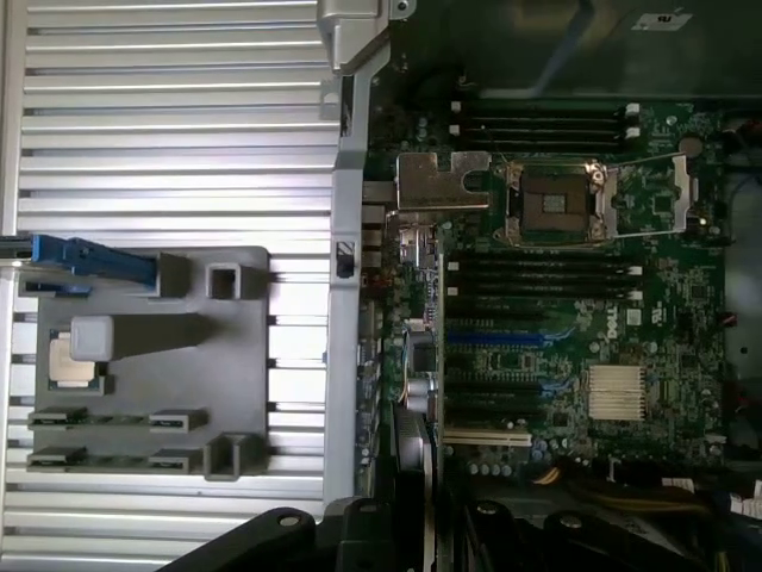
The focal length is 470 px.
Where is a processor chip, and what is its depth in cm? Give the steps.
Position in the image: (556, 201)
Endpoints: (522, 201), (589, 203)
Span in the image = √((589 − 522)² + (203 − 201)²) = 67 px
Physical span ≈ 5.6 cm
Distance = focal length × physical span ÷ span in the image = 470 × 5.6 ÷ 67 = 39.3 cm
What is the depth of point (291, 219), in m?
0.425
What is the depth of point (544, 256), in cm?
39.5
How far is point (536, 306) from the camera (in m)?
0.395
